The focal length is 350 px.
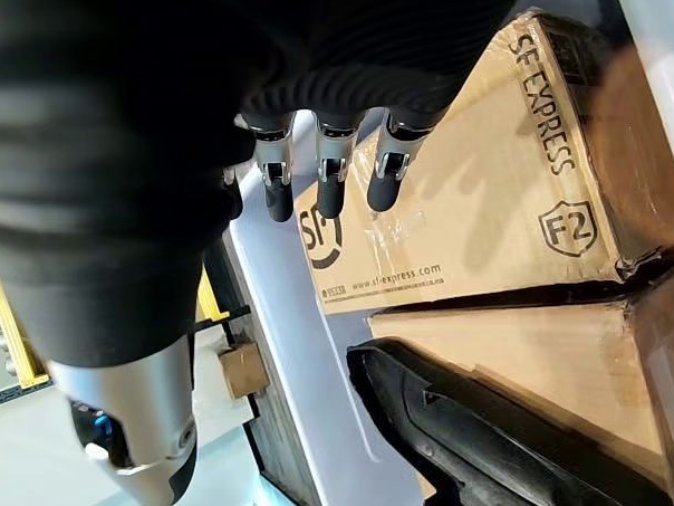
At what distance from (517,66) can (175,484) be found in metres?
0.240

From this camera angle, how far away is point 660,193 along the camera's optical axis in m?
0.219

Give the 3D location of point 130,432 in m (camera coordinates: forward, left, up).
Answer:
(0.067, 0.041, -0.036)

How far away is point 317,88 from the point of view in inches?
3.07

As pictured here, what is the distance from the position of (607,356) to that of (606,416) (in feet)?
0.146

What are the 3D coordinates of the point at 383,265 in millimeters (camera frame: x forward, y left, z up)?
(316, -41, -11)

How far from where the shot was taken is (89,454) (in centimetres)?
6.8

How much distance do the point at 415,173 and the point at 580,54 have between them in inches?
4.30

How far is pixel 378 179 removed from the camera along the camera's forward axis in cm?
15.7

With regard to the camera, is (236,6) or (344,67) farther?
(344,67)

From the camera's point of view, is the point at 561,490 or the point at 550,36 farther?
the point at 561,490

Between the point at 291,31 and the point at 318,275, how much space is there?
1.138 feet

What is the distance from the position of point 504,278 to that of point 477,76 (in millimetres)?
124

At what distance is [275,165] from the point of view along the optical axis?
0.500 feet

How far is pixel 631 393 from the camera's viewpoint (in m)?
0.232

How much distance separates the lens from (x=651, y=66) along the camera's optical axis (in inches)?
5.27

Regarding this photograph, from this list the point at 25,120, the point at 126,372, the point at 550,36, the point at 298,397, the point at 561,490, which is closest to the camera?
the point at 25,120

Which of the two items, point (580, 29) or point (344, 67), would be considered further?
point (580, 29)

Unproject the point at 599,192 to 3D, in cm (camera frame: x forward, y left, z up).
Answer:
(19.2, -13.4, 3.1)

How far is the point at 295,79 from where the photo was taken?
70mm

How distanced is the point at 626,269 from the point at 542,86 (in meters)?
0.105

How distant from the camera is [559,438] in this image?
0.849 feet

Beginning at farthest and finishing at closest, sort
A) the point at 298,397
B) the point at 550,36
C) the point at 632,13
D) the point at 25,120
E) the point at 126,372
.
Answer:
the point at 298,397 → the point at 550,36 → the point at 632,13 → the point at 126,372 → the point at 25,120
